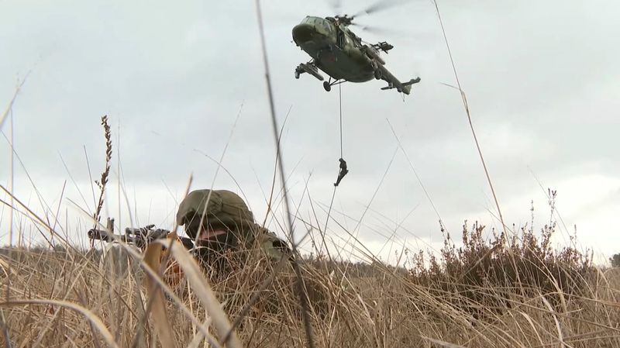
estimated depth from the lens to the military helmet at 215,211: 2.77m
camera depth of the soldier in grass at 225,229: 2.74m
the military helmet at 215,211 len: 0.28m
